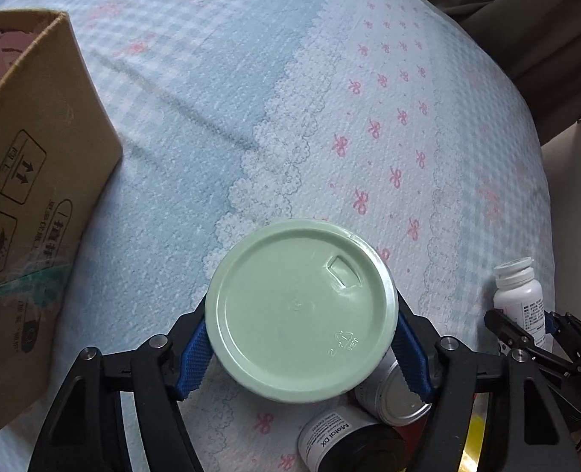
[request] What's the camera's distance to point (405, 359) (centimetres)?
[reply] Around 8.4 centimetres.
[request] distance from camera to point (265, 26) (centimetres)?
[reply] 17.1 centimetres.
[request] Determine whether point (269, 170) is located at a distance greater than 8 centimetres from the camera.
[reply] Yes.
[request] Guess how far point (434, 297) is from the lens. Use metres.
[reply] It's 0.176 metres away.
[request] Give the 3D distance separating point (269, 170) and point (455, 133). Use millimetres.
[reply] About 199 millimetres apart.
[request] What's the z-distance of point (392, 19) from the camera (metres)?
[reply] That's 0.227 metres.
